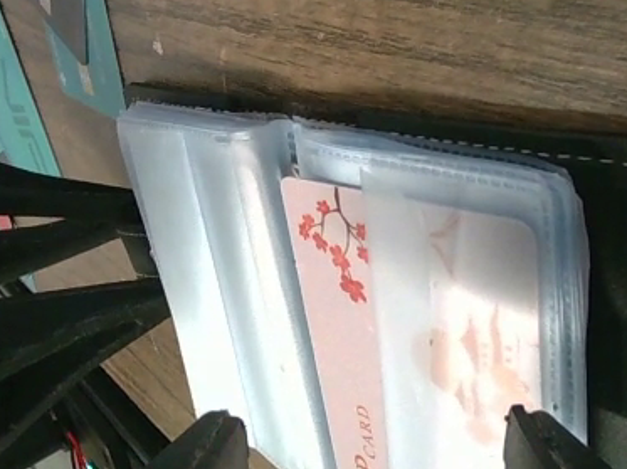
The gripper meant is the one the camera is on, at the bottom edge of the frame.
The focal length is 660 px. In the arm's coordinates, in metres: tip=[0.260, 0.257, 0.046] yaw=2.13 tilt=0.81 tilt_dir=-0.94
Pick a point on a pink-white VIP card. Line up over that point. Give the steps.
Pink-white VIP card: pixel (325, 214)
Spot straight below the gripper: (458, 388)
Error right in the picture ≈ -0.031 m
Error up in the picture ≈ 0.020 m
Picture right, in the arm's axes = (cos(yaw), sin(yaw)) = (cos(2.13), sin(2.13)) = (-0.531, 0.848)
Picture up, in the arm's axes = (-sin(yaw), cos(yaw)) = (-0.848, -0.531)
Move = error right × picture right + error up × picture up = -0.031 × (-0.531, 0.848) + 0.020 × (-0.848, -0.531) = (0.000, -0.037) m
Target = tip + move = (0.260, 0.257) + (0.000, -0.037) = (0.260, 0.220) m
Length of the move = √(0.000² + (-0.037)²) = 0.037 m
Lined up before the move (within 0.02 m)? 0.037 ≥ 0.02, so no
